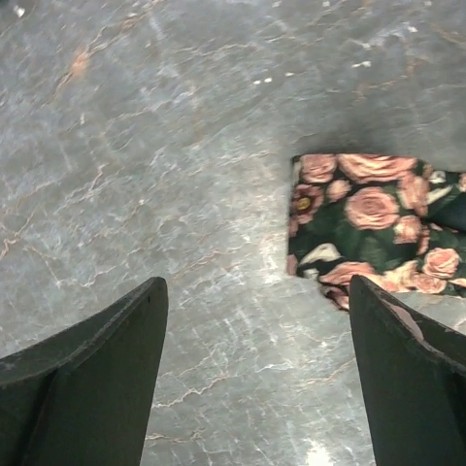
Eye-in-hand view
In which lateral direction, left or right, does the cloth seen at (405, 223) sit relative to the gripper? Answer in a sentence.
To grasp the cloth seen at (405, 223), the jaws have to slide right.

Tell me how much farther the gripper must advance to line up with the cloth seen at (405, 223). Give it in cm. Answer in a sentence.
Along where the gripper points, the separation between its tips and the cloth seen at (405, 223) is 5.2 centimeters.

